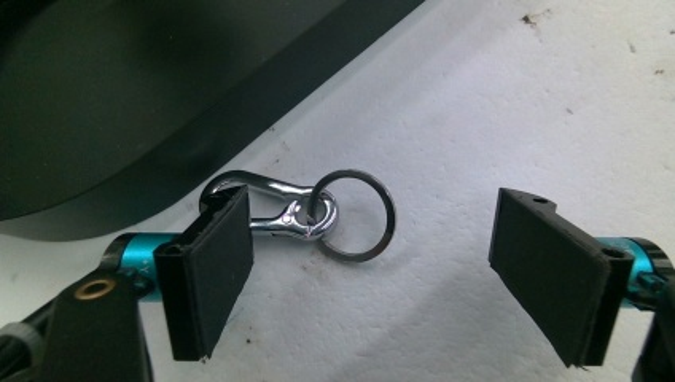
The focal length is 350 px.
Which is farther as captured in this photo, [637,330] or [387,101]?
[387,101]

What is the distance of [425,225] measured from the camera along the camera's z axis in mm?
117

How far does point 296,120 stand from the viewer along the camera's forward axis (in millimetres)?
136

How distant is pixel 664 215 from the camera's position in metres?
0.110

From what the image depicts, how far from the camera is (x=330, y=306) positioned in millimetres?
111

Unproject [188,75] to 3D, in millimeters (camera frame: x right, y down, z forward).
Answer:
(-64, -49, 147)

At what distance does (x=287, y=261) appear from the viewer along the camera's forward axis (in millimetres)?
117

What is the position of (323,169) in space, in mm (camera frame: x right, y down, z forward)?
(-5, -8, 127)

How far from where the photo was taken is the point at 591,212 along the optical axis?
0.370 ft

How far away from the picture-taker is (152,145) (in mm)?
103

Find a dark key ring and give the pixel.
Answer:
(355,215)

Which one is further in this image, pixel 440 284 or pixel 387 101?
pixel 387 101

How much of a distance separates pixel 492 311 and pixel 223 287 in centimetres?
8.0

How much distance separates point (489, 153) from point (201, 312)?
0.105 meters

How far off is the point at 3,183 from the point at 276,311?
0.404 feet

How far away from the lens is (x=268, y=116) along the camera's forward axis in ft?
0.425

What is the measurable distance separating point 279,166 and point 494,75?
90 millimetres

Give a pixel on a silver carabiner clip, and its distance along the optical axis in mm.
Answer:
(274, 209), 124 mm
